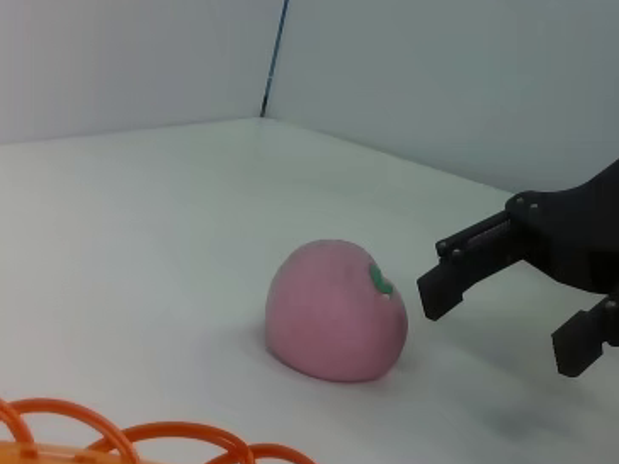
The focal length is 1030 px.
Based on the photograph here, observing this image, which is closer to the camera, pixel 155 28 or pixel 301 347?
pixel 301 347

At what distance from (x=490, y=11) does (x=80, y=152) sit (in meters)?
0.361

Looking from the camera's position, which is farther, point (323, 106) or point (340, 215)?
point (323, 106)

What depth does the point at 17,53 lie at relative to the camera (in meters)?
0.653

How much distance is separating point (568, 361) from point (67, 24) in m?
0.443

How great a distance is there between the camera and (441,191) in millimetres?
800

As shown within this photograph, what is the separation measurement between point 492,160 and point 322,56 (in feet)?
0.576

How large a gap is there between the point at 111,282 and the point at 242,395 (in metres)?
0.111

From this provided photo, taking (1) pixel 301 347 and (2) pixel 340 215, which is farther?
(2) pixel 340 215

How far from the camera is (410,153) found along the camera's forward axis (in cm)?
89.2

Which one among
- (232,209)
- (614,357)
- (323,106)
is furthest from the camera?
(323,106)

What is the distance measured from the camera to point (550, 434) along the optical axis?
0.422 m

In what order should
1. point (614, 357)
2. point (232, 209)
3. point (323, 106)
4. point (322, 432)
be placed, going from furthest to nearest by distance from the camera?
point (323, 106) → point (232, 209) → point (614, 357) → point (322, 432)

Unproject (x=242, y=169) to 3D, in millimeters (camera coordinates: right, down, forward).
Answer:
(-47, -44, 731)

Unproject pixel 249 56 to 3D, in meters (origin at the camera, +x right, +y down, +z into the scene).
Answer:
(-0.051, -0.148, 0.878)

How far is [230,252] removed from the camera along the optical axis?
0.556 meters

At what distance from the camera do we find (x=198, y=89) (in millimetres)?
831

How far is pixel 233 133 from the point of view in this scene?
84.3cm

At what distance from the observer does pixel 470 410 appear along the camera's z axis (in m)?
0.427

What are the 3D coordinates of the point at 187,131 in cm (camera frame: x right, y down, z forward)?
(-9.4, -7.8, 80.7)

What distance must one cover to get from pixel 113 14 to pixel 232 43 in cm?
15.2

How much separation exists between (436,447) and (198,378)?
9.5 cm

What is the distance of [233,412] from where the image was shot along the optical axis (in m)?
0.385
